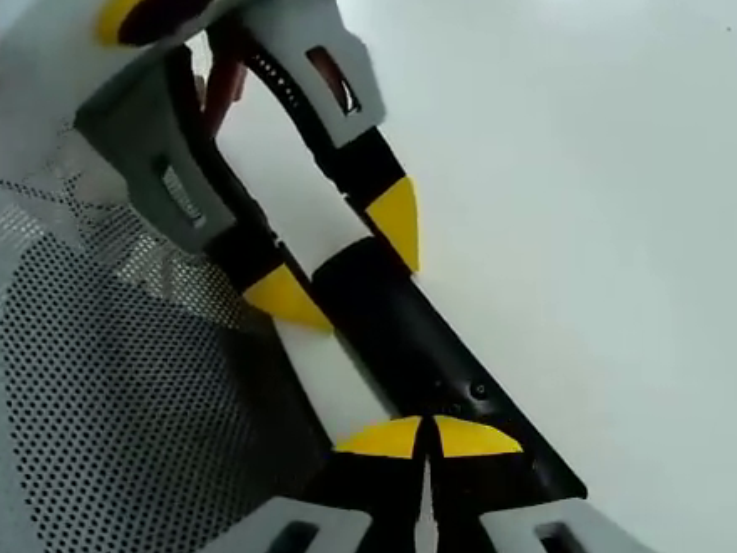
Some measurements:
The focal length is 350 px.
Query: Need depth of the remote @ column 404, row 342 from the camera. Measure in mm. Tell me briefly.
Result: It's 147 millimetres away.
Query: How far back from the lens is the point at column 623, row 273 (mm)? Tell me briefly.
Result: I'd say 141 millimetres.
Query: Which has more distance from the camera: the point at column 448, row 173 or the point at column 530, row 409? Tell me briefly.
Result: The more distant is the point at column 448, row 173.
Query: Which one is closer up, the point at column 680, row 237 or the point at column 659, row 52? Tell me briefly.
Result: The point at column 680, row 237 sits closer.
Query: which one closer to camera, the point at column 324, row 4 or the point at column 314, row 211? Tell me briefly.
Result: The point at column 324, row 4 is closest.
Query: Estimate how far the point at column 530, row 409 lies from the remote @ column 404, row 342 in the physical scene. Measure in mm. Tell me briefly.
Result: 62 millimetres or so.
